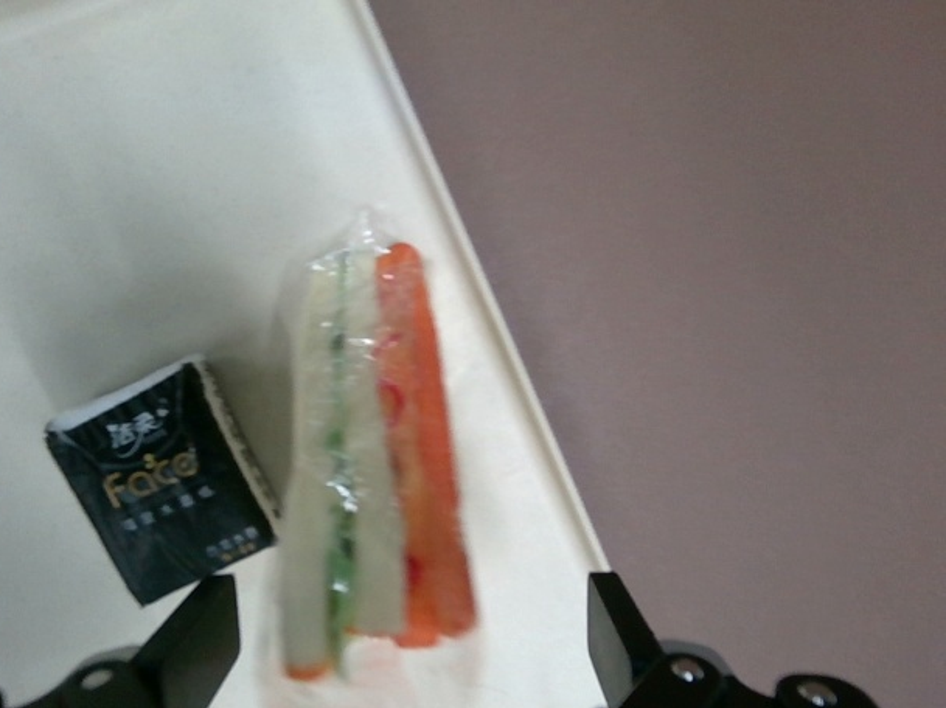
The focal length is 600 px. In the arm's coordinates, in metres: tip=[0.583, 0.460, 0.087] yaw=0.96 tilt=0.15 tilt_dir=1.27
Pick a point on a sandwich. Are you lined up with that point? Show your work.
Sandwich: pixel (373, 468)
Where the gripper would land: (409, 528)
Error right in the image ≈ -0.011 m
Error up in the image ≈ 0.019 m
Image right, in the arm's axes = (cos(yaw), sin(yaw)) = (cos(0.96), sin(0.96)) = (0.574, 0.819)
Image up, in the arm's axes = (-sin(yaw), cos(yaw)) = (-0.819, 0.574)
Move = error right * image right + error up * image up = -0.011 * (0.574, 0.819) + 0.019 * (-0.819, 0.574) = (-0.022, 0.002) m
New position = tip + move = (0.583, 0.460) + (-0.022, 0.002) = (0.561, 0.462) m
Length of the move = sqrt((-0.022)^2 + 0.002^2) = 0.022 m
Lined up (within 0.02 m)? 0.022 >= 0.02, so no
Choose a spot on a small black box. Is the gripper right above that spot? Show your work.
Small black box: pixel (163, 480)
Where the gripper would land: (409, 528)
Error right in the image ≈ -0.081 m
Error up in the image ≈ 0.015 m
Image right, in the arm's axes = (cos(yaw), sin(yaw)) = (cos(0.96), sin(0.96)) = (0.574, 0.819)
Image up, in the arm's axes = (-sin(yaw), cos(yaw)) = (-0.819, 0.574)
Move = error right * image right + error up * image up = -0.081 * (0.574, 0.819) + 0.015 * (-0.819, 0.574) = (-0.059, -0.058) m
New position = tip + move = (0.583, 0.460) + (-0.059, -0.058) = (0.524, 0.402) m
Length of the move = sqrt((-0.059)^2 + (-0.058)^2) = 0.083 m
Lined up (within 0.02 m)? 0.083 >= 0.02, so no
